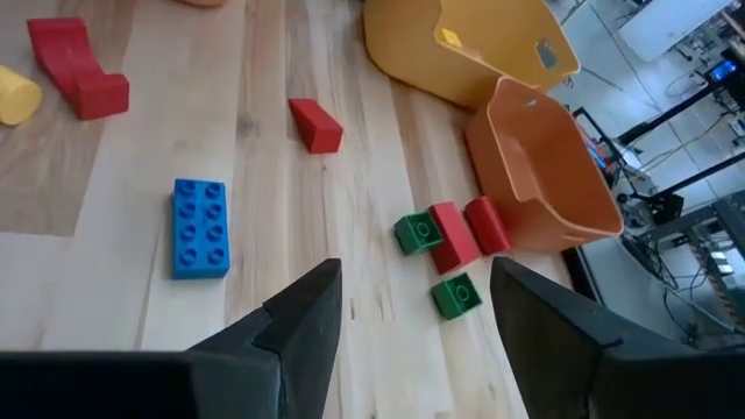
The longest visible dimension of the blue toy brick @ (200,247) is 6.6 centimetres.
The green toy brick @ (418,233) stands 2.3 centimetres high.
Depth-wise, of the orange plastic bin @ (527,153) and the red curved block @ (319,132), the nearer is the red curved block.
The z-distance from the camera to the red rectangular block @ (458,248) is 34.2 centimetres.
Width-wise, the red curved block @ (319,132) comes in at 3.3 centimetres.
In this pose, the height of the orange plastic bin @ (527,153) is 7.9 centimetres.
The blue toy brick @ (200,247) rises 2.4 centimetres from the tabletop.
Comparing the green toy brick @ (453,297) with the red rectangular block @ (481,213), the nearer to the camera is the green toy brick.
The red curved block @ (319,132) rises 2.3 centimetres from the tabletop.
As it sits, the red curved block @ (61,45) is 3.1 centimetres tall.
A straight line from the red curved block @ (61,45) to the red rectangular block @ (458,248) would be 33.4 centimetres long.
